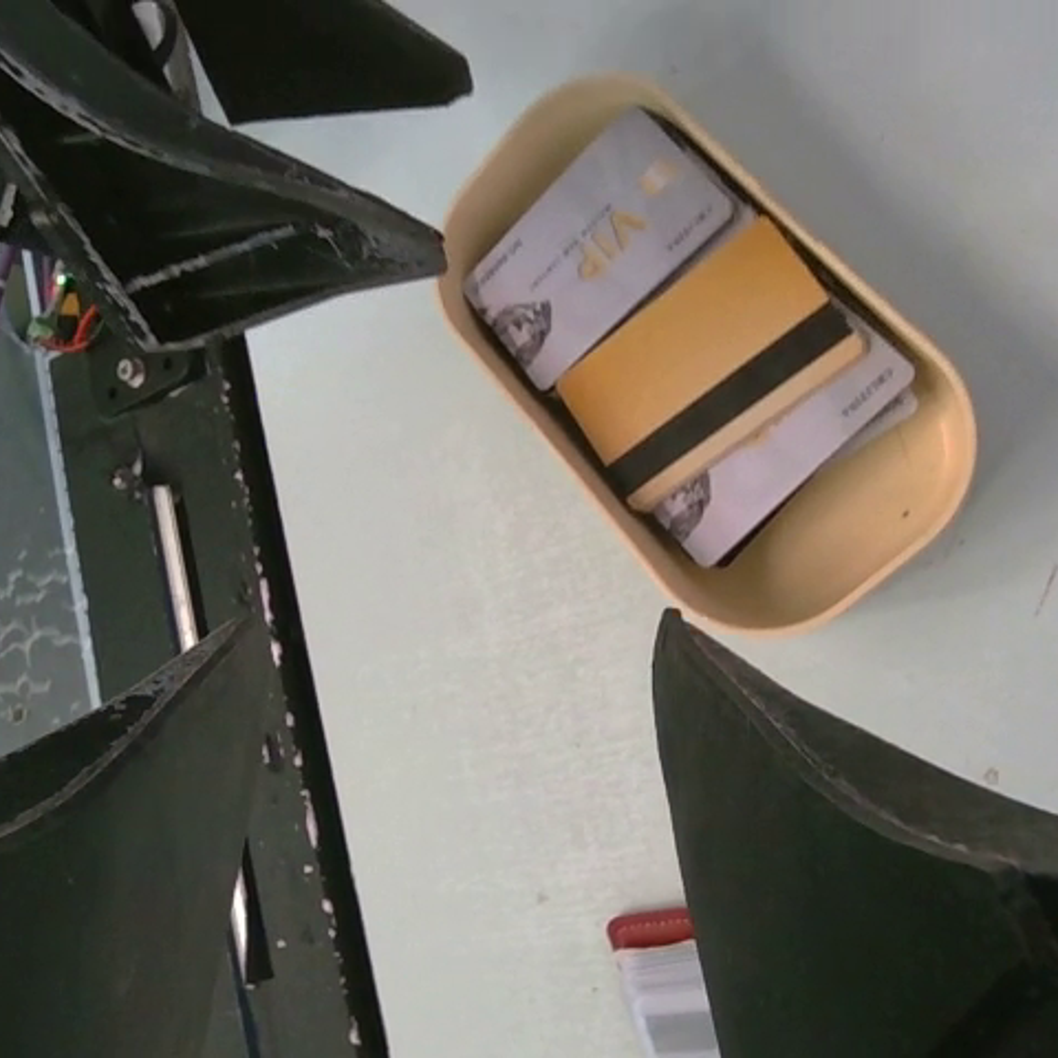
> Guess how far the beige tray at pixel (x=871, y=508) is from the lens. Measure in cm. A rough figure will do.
30 centimeters
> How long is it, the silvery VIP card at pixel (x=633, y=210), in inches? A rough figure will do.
3 inches
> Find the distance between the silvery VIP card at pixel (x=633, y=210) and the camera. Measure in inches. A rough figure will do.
12 inches
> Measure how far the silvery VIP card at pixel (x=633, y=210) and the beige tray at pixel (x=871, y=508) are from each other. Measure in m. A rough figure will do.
0.12 meters
